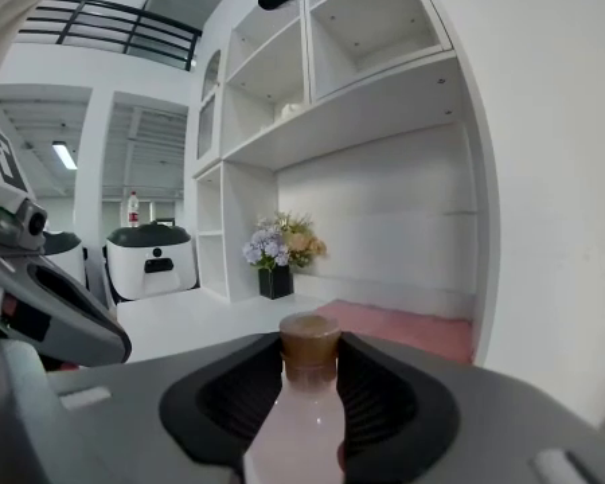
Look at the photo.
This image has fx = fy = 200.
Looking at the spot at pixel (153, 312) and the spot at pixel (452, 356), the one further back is the spot at pixel (153, 312).
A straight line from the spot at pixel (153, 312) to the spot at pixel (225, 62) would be 36.5 inches long.
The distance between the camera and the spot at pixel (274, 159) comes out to 26.1 inches.
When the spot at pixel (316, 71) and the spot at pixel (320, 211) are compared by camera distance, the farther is the spot at pixel (320, 211).
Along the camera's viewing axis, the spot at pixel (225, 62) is 23.5 inches out.
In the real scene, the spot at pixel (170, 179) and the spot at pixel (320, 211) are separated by 192.9 inches, point to point.
